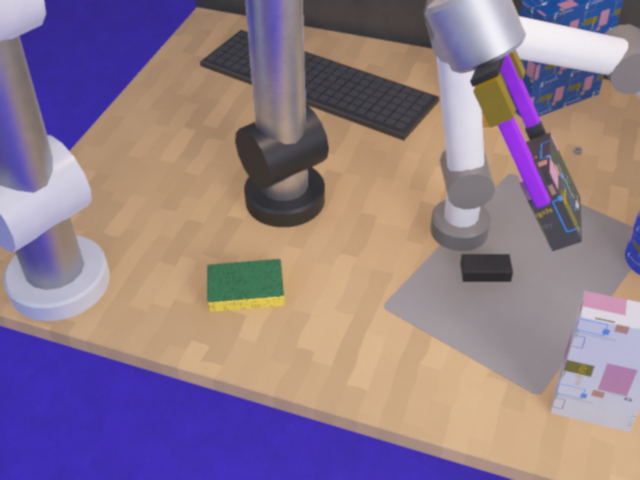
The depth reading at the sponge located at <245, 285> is 1.17 metres.
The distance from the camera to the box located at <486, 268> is 1.19 metres.
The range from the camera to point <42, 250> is 1.11 metres.
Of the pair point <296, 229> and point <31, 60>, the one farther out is point <31, 60>.
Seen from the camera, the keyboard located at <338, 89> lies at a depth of 1.51 metres.
